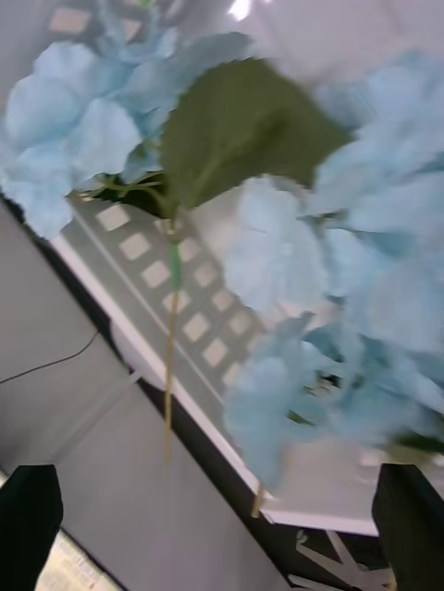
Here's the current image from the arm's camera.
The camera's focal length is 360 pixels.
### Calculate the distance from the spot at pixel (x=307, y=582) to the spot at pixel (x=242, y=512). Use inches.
Roughly 23.2 inches in a straight line.

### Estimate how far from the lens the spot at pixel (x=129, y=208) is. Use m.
It's roughly 0.276 metres from the lens.

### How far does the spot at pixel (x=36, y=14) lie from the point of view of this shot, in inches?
Somewhere near 7.0 inches.

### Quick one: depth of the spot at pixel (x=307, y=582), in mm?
Roughly 2231 millimetres from the viewpoint.

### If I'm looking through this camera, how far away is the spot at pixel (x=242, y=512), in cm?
That's 224.5 centimetres.

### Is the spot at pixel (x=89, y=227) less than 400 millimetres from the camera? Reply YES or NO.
YES

